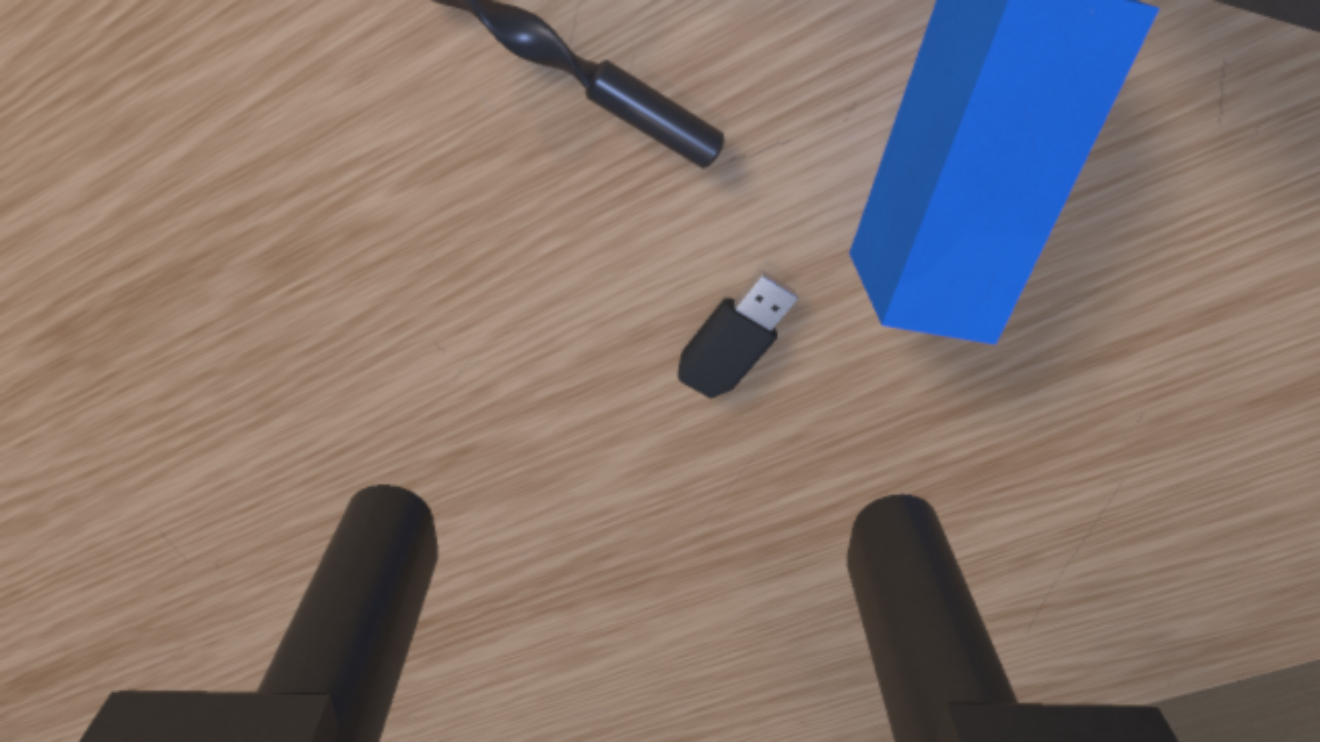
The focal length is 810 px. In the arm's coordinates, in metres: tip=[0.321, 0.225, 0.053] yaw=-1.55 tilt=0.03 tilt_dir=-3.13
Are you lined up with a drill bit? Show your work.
Drill bit: pixel (599, 81)
Where the gripper would land: (649, 253)
Offset right in the picture: about -0.012 m
Offset up in the picture: about 0.045 m
Picture right, in the arm's axes = (cos(yaw), sin(yaw)) = (cos(-1.55), sin(-1.55)) = (0.021, -1.000)
Picture up, in the arm's axes = (-sin(yaw), cos(yaw)) = (1.000, 0.021)
Move = offset right * picture right + offset up * picture up = -0.012 * (0.021, -1.000) + 0.045 * (1.000, 0.021) = (0.045, 0.013) m
Target = tip + move = (0.321, 0.225) + (0.045, 0.013) = (0.366, 0.238) m
Length of the move = sqrt(0.045^2 + 0.013^2) = 0.047 m
Lined up (within 0.02 m)? 0.047 >= 0.02, so no
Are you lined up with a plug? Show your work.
Plug: pixel (735, 336)
Where the gripper would land: (649, 253)
Offset right in the picture: about 0.023 m
Offset up in the picture: about -0.019 m
Picture right, in the arm's axes = (cos(yaw), sin(yaw)) = (cos(-1.55), sin(-1.55)) = (0.021, -1.000)
Picture up, in the arm's axes = (-sin(yaw), cos(yaw)) = (1.000, 0.021)
Move = offset right * picture right + offset up * picture up = 0.023 * (0.021, -1.000) + (-0.019) * (1.000, 0.021) = (-0.019, -0.023) m
Target = tip + move = (0.321, 0.225) + (-0.019, -0.023) = (0.302, 0.202) m
Length of the move = sqrt((-0.019)^2 + (-0.023)^2) = 0.030 m
Lined up (within 0.02 m)? 0.030 >= 0.02, so no
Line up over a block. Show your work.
Block: pixel (988, 155)
Where the gripper would land: (649, 253)
Offset right in the picture: about 0.066 m
Offset up in the picture: about 0.041 m
Picture right, in the arm's axes = (cos(yaw), sin(yaw)) = (cos(-1.55), sin(-1.55)) = (0.021, -1.000)
Picture up, in the arm's axes = (-sin(yaw), cos(yaw)) = (1.000, 0.021)
Move = offset right * picture right + offset up * picture up = 0.066 * (0.021, -1.000) + 0.041 * (1.000, 0.021) = (0.042, -0.065) m
Target = tip + move = (0.321, 0.225) + (0.042, -0.065) = (0.363, 0.160) m
Length of the move = sqrt(0.042^2 + (-0.065)^2) = 0.077 m
Lined up already (within 0.02 m)? 0.077 >= 0.02, so no
